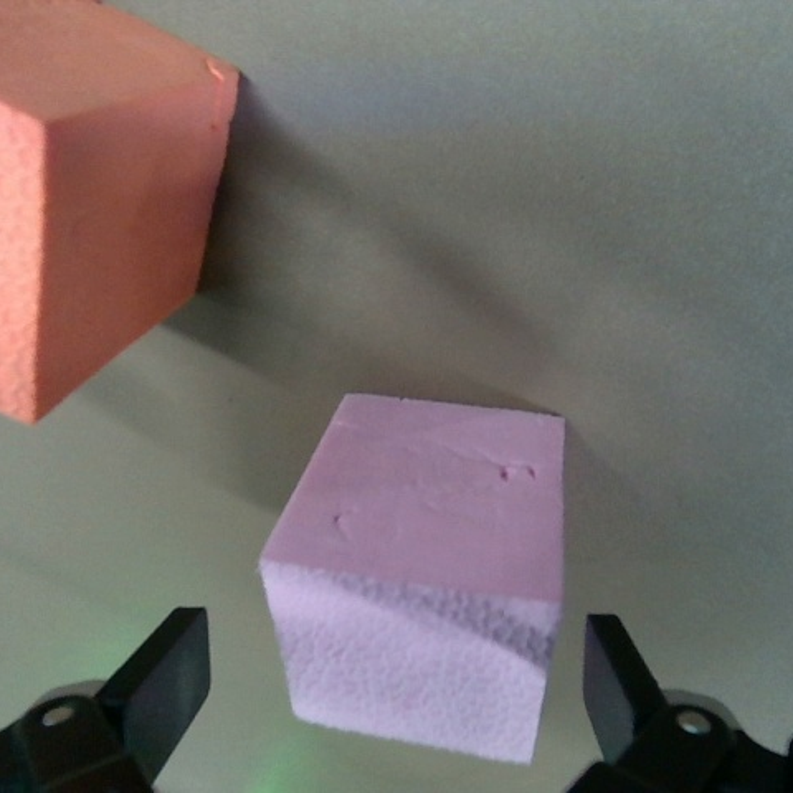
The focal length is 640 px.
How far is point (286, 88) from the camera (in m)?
0.136
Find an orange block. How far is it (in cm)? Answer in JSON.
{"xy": [43, 199], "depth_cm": 9.2}
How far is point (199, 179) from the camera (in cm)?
13.8
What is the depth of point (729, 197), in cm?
13.2
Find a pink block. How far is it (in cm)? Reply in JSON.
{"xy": [427, 496], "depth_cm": 14.4}
